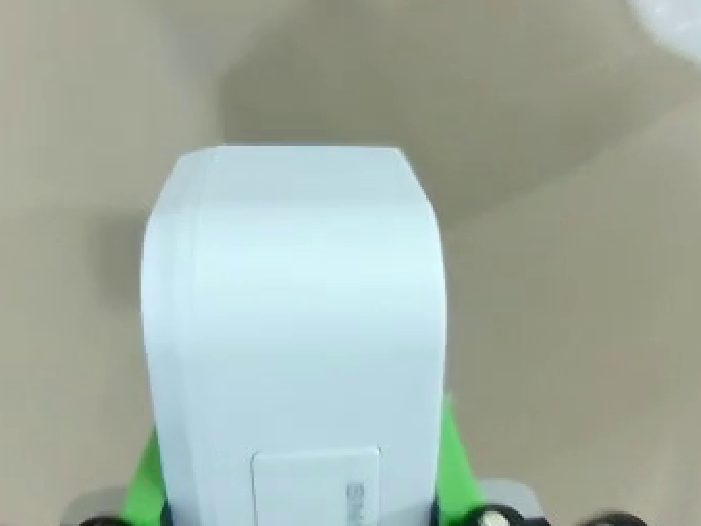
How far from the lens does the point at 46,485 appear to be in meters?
0.255

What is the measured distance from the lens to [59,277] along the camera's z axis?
0.230 meters

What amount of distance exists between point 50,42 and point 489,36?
0.132 metres

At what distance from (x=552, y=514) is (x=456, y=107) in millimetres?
168

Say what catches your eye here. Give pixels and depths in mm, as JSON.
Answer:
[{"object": "clock", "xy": [296, 400], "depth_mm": 108}]

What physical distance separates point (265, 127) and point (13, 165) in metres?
0.079

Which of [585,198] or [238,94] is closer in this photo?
[238,94]

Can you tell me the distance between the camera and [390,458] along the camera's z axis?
113 mm

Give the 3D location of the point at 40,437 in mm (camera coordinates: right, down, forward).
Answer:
(-108, 63, 248)

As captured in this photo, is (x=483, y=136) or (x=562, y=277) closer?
(x=483, y=136)

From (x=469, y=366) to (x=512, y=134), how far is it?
0.266ft

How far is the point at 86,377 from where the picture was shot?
0.796ft

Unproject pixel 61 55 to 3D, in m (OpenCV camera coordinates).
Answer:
(-0.085, -0.061, 0.207)

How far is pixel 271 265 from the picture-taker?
0.103 metres

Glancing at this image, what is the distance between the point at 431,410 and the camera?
111mm

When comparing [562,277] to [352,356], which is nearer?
[352,356]

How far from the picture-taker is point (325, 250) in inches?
4.14

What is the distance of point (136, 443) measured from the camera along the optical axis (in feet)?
0.831
